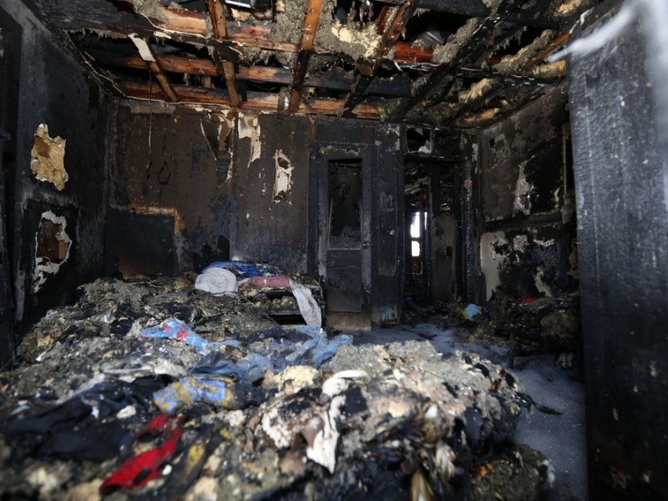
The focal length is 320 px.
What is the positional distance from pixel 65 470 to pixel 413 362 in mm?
1773

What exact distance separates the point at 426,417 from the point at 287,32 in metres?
3.50

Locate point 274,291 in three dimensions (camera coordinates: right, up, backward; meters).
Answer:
(-0.75, -0.53, -4.16)

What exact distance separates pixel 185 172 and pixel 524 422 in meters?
5.26

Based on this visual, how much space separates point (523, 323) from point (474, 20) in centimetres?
304

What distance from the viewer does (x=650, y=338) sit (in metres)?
1.04

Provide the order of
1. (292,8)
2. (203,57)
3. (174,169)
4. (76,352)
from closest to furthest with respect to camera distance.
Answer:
(76,352)
(292,8)
(203,57)
(174,169)

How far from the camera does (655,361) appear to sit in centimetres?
102

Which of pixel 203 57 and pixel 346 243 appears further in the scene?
pixel 346 243

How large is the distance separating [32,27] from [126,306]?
2628 mm

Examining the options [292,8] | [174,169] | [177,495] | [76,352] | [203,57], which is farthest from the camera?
[174,169]

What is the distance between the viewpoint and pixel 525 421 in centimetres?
226

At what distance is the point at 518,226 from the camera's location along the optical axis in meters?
5.00

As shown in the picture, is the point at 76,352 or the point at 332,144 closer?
the point at 76,352

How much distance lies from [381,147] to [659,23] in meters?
4.70

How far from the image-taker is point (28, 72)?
296 cm

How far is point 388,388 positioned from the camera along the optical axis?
5.46 feet

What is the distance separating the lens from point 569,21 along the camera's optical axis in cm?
291

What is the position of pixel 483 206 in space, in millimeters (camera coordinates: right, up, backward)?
(2741, 799, -5811)

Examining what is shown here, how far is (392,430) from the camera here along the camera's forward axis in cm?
150

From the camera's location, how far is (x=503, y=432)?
5.75 ft

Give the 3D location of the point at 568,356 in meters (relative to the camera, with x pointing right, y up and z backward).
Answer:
(2.35, -1.06, -3.17)

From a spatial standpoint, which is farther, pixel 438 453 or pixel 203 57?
pixel 203 57
